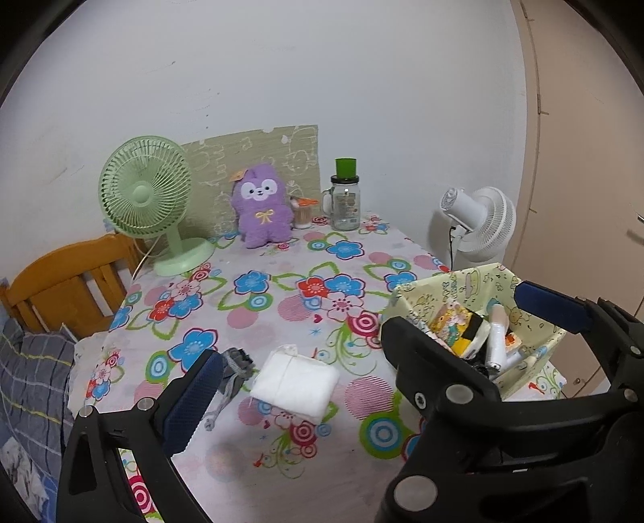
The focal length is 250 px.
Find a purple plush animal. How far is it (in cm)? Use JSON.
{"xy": [263, 211], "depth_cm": 55.9}
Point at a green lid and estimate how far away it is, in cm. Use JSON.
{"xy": [346, 168], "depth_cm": 55.8}
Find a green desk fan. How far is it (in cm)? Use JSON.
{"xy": [147, 201], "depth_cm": 36.2}
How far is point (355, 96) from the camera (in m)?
0.571
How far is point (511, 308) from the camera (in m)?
0.278
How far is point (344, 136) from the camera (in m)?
0.635
